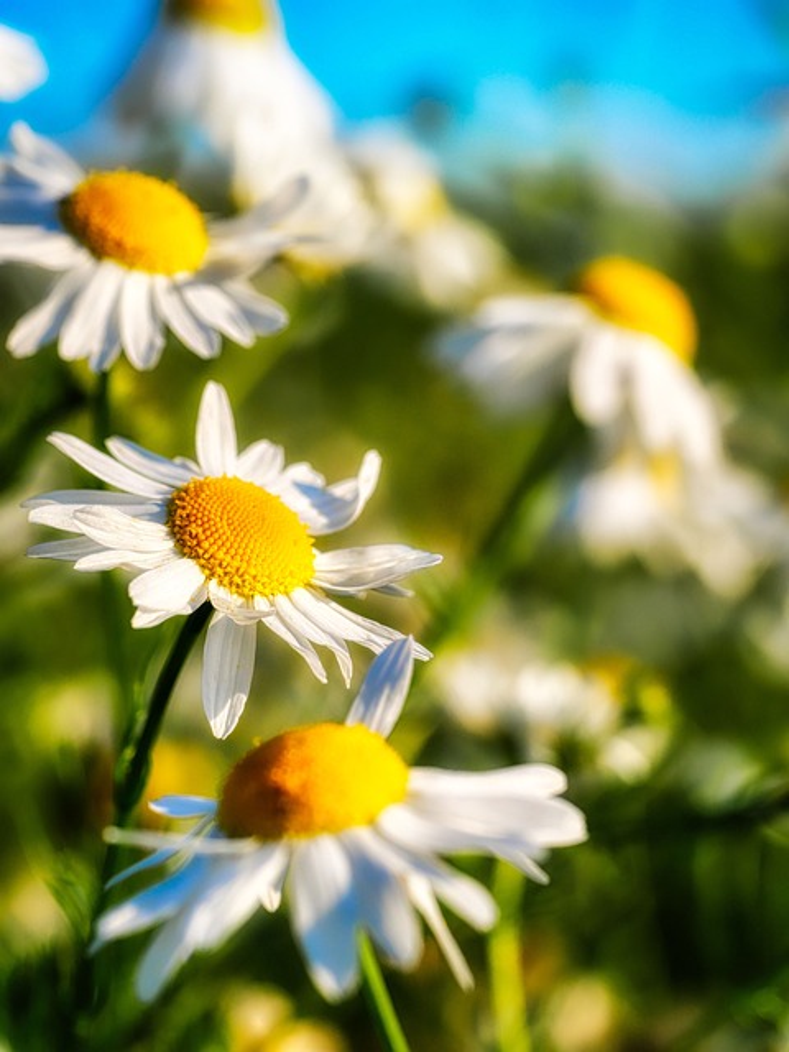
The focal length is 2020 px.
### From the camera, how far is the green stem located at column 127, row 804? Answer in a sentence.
The camera is separated from the green stem located at column 127, row 804 by 16.4 cm.

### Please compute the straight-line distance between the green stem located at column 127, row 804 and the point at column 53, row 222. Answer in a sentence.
The estimated distance from the point at column 53, row 222 to the green stem located at column 127, row 804 is 6.7 cm.

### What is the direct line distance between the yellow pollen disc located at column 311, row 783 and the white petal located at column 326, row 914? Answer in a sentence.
The estimated distance from the white petal located at column 326, row 914 to the yellow pollen disc located at column 311, row 783 is 1.1 cm.

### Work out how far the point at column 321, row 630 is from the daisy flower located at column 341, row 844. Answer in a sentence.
A string stretched from the point at column 321, row 630 to the daisy flower located at column 341, row 844 would measure 2.1 cm.

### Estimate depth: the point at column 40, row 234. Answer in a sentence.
The camera sees the point at column 40, row 234 at a depth of 19.9 cm.

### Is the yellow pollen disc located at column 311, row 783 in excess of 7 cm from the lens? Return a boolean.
True

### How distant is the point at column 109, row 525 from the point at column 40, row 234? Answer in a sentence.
The distance separating the point at column 40, row 234 and the point at column 109, row 525 is roughly 5.0 cm.

